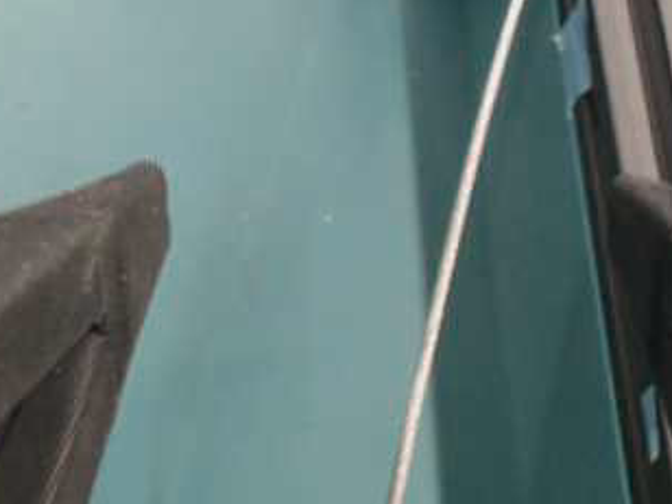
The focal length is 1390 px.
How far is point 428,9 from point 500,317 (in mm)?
70

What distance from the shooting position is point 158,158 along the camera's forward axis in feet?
0.854

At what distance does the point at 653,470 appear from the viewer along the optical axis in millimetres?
210

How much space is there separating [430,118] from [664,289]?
0.131 metres

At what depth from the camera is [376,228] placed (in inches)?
10.22

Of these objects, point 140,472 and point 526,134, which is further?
point 526,134

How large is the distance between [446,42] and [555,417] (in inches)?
3.24

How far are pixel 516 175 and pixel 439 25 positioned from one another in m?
0.038

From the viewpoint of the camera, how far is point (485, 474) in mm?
239

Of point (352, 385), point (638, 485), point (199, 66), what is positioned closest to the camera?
point (638, 485)

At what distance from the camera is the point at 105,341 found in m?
0.150

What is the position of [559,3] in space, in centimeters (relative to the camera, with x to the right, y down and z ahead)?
(4.3, -4.8, 26.5)

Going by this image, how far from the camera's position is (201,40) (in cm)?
27.4

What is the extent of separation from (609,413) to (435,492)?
0.035 metres

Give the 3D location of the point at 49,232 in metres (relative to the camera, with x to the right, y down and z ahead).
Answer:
(-0.029, -0.002, 0.142)

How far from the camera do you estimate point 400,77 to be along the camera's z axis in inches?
10.88

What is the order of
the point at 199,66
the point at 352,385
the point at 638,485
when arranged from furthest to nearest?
the point at 199,66, the point at 352,385, the point at 638,485

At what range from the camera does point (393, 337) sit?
0.249 metres

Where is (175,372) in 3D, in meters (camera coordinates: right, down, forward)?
(-0.027, 0.021, 0.241)

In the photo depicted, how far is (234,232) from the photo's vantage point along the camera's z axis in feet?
0.836

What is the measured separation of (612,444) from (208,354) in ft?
0.237

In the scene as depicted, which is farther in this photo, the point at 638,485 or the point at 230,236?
the point at 230,236

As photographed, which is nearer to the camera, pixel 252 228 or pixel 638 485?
pixel 638 485
